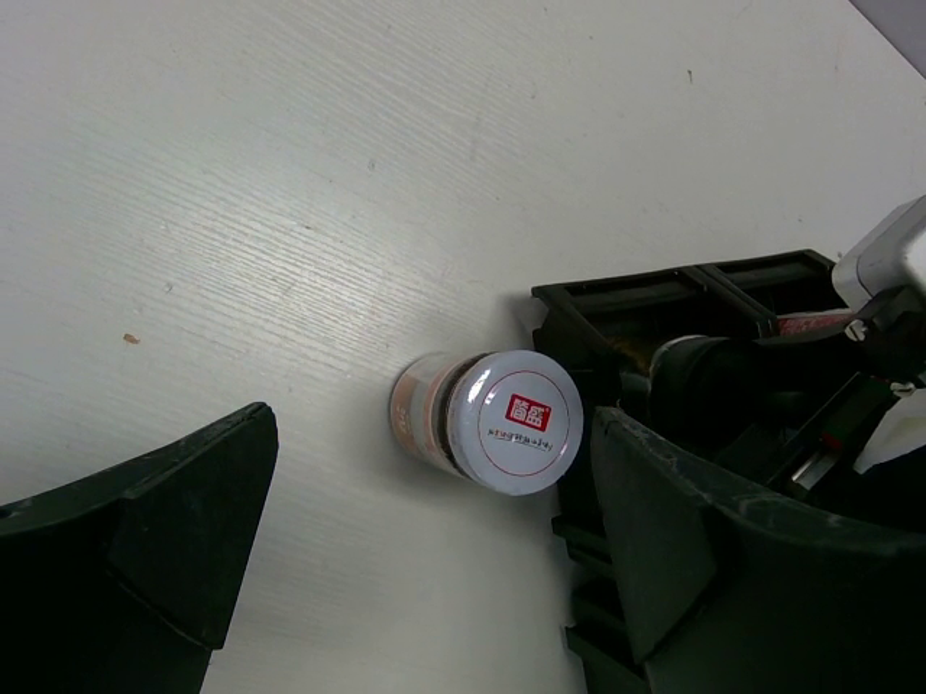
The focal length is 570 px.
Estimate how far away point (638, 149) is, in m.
0.39
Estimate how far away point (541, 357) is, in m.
0.24
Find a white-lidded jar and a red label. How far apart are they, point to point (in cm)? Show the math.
White-lidded jar: at (494, 418), depth ≈ 23.3 cm
Red label: at (528, 412), depth ≈ 23.9 cm
Difference in the image plane ≈ 1.5 cm
Depth difference = 23.9 - 23.3 = 0.6 cm
Straight-line distance = sqrt(difference in the image plane^2 + depth difference^2) = sqrt(1.5^2 + 0.6^2) = 1.6 cm
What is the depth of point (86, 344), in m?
0.26
